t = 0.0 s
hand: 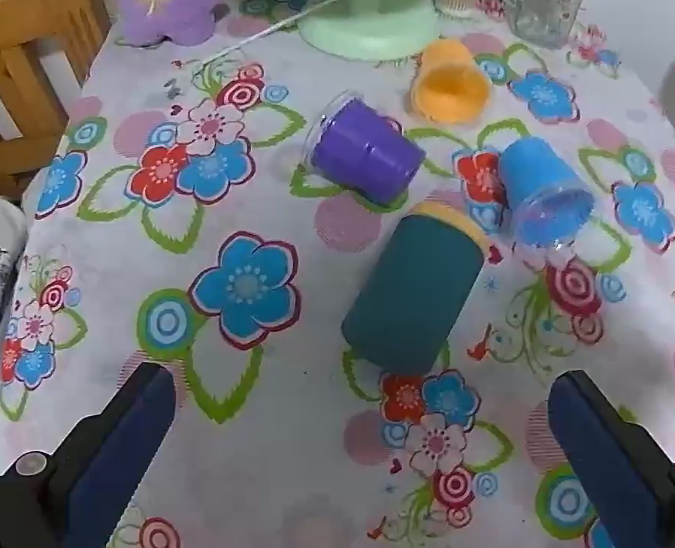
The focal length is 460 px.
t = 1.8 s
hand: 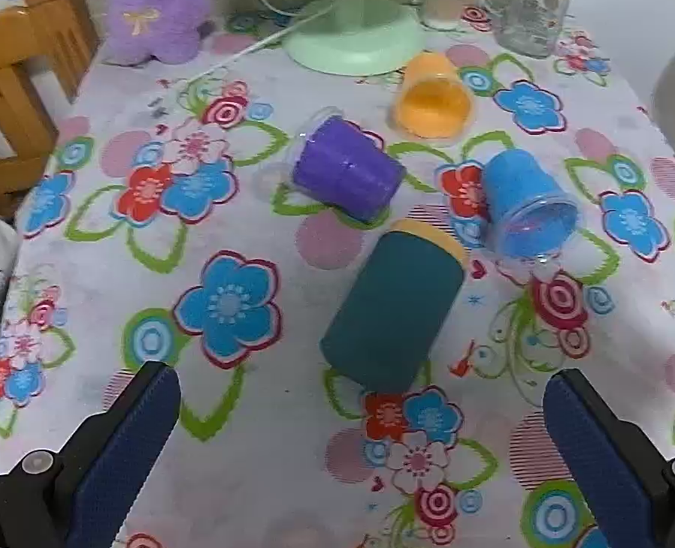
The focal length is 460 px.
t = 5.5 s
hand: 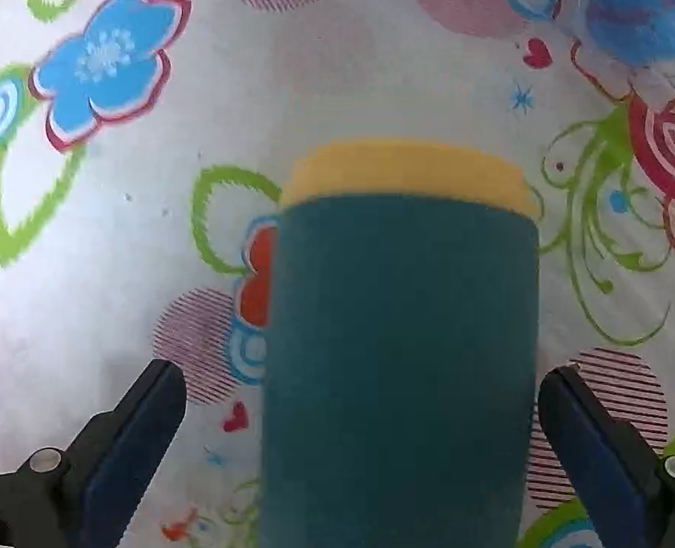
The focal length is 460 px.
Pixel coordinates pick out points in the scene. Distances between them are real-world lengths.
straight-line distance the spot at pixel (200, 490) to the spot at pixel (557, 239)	14.8 centimetres
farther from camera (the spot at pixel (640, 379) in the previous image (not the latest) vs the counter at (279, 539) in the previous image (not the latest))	The spot at pixel (640, 379) in the previous image (not the latest)
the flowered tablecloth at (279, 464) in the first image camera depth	28.8 centimetres
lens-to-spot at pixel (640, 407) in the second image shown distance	29.5 centimetres
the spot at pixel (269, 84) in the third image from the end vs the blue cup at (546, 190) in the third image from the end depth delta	15.6 centimetres
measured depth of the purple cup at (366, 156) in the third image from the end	34.4 centimetres
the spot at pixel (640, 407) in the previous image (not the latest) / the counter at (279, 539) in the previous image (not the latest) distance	28.2 centimetres
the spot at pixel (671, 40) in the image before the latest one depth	62.2 centimetres
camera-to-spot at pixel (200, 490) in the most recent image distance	13.6 centimetres
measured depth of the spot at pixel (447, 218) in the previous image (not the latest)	38.4 centimetres
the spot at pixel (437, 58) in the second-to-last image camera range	41.6 centimetres
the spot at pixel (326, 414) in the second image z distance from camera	30.8 centimetres
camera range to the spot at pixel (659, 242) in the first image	36.4 centimetres
